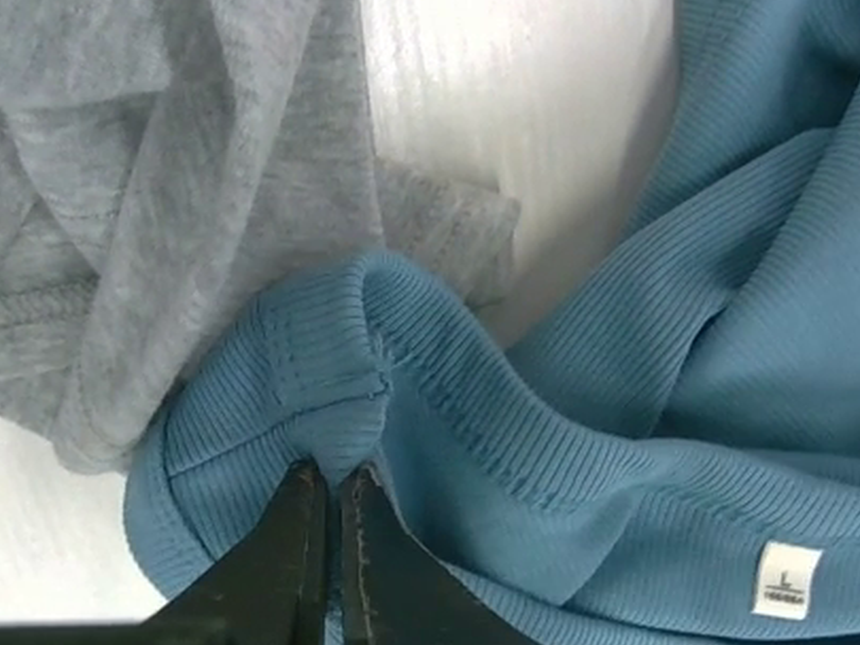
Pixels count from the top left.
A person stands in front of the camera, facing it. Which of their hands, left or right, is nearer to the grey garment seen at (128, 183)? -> right
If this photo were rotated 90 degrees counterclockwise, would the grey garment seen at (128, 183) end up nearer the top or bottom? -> bottom
